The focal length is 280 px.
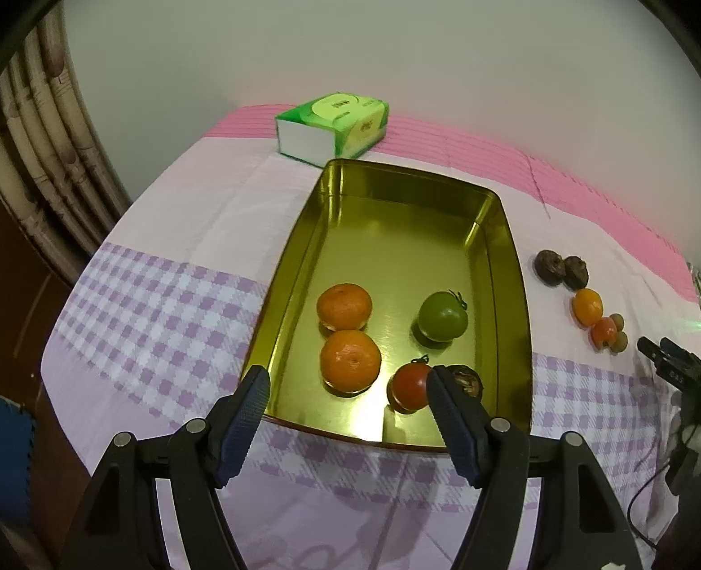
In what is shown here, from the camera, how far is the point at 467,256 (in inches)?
10.04

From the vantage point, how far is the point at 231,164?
1.095 ft

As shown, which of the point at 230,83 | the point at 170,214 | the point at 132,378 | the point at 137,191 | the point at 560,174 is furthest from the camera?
the point at 137,191

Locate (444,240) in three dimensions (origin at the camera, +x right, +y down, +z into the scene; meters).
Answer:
(0.094, -0.045, 0.264)

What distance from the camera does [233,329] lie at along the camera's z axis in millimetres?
202

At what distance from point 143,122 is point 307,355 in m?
0.818

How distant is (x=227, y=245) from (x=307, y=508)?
23.5 centimetres

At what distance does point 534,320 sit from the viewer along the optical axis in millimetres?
220

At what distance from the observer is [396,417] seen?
0.571 feet

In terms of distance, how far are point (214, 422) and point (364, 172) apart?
253mm

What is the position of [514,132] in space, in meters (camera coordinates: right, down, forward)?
(0.293, -0.278, 0.378)

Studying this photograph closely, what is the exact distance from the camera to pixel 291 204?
285mm

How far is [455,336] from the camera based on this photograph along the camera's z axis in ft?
0.622

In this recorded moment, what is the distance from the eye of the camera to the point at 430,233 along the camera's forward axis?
267 millimetres

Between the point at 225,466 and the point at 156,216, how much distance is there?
13.02 inches

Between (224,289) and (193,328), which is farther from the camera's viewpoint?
(224,289)

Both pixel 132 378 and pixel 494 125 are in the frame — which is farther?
pixel 494 125

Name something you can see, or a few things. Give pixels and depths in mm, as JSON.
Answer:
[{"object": "gold metal tray", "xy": [301, 280], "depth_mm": 227}, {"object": "green tissue pack", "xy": [333, 126], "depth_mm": 275}]
